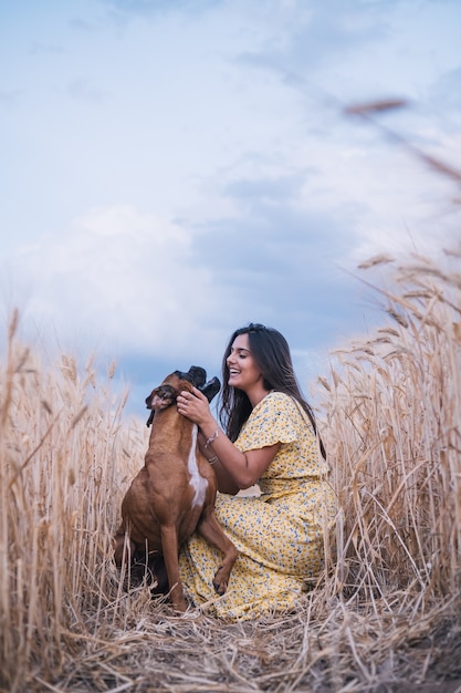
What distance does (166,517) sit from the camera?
12.1 feet

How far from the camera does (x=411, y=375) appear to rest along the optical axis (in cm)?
349

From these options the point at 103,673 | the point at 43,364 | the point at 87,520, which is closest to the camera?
the point at 103,673

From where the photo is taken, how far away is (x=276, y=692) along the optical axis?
2484mm

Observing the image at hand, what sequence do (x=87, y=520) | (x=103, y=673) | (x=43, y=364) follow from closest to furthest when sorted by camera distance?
(x=103, y=673)
(x=43, y=364)
(x=87, y=520)

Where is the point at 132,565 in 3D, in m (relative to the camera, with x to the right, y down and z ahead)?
(-0.55, 1.21, 4.05)

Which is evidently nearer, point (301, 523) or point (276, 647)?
point (276, 647)

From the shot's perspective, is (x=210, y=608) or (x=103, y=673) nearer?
(x=103, y=673)

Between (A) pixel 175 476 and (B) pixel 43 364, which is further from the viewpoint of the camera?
(A) pixel 175 476

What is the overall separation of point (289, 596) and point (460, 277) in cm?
201

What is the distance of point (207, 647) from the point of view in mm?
3115

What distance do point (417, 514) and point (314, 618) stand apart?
706 mm

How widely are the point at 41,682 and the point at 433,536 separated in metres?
1.61

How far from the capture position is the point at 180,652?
3.05m

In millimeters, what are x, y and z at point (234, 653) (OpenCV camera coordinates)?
(17, 1210, 2871)

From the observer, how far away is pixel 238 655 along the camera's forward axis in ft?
9.68

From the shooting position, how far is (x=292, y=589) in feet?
12.7

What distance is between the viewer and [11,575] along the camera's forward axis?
251cm

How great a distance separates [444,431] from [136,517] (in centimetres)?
168

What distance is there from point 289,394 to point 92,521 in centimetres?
138

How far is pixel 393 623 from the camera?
2889 mm

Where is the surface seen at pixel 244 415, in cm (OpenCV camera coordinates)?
(9, 45, 475)

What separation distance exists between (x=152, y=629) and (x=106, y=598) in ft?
0.96
